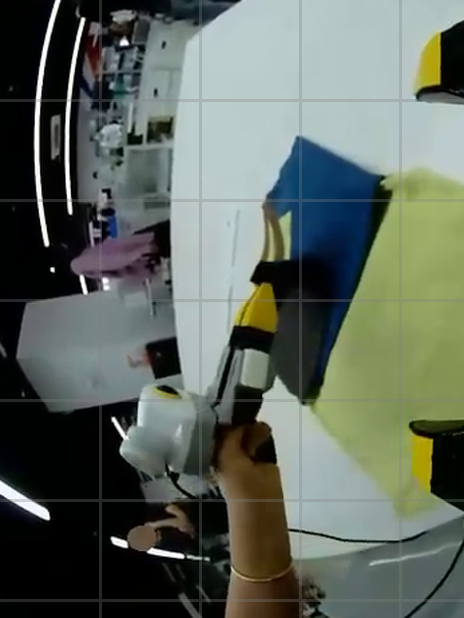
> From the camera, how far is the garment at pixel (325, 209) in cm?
28 centimeters.
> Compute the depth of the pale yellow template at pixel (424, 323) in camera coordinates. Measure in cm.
20 centimeters.
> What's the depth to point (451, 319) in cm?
18 centimeters.
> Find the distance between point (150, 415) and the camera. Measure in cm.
21 centimeters.
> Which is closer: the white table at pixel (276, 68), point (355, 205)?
Point (355, 205).
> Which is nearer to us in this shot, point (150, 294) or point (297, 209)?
Point (297, 209).
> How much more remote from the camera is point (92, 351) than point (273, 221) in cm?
245 centimeters.
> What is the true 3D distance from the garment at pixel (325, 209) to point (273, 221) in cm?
11 centimeters.
